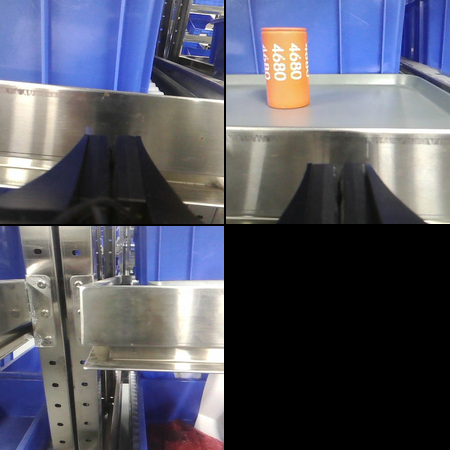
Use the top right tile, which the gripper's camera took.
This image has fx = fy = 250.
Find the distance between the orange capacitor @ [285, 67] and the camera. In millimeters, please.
Around 246 millimeters.
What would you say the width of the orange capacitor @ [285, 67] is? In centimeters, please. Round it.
Around 4 centimeters.
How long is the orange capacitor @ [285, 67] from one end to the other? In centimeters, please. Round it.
Around 8 centimeters.
